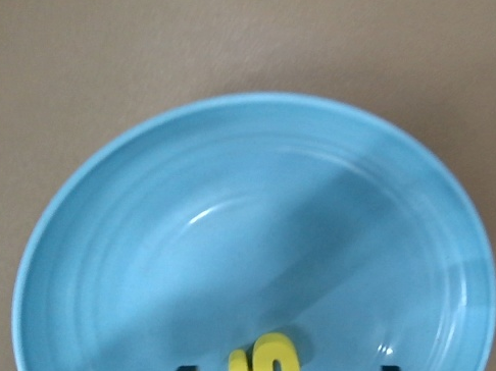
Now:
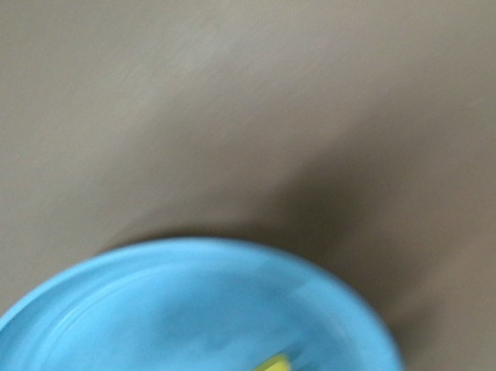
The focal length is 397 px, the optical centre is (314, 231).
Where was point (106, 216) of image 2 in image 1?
[189, 85]
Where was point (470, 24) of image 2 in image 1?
out of view
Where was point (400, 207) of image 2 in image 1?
[493, 106]
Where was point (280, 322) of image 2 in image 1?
[362, 219]
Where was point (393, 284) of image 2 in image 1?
[477, 193]
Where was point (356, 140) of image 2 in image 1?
[455, 25]
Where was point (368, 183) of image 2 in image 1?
[463, 76]
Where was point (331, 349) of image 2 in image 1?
[413, 253]
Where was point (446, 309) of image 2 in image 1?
out of view
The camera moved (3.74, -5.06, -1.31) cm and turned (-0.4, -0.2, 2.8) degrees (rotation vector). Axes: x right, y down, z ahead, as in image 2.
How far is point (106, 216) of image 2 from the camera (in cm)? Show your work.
Match in image 1: (189, 85)
Lens distortion: small
Without the rotation = (189, 85) rotated by (0.4, 0.2, -2.8) degrees = (183, 88)
Parallax in y = 88 - 216 = -128 px
Pixels from centre = 88 - 231 = -143 px
Depth = (focal length * move down - pixels from centre * move ahead) / parallax = (397 * (-5.06) - (-143) * (-1.31)) / (-128) = (-2008.82 - 187.33) / (-128) = -2196.15 / (-128) = 17.2 cm
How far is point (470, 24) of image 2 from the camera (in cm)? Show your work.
Match in image 1: out of view, so can't triangulate
Depth ~ 17.6 cm
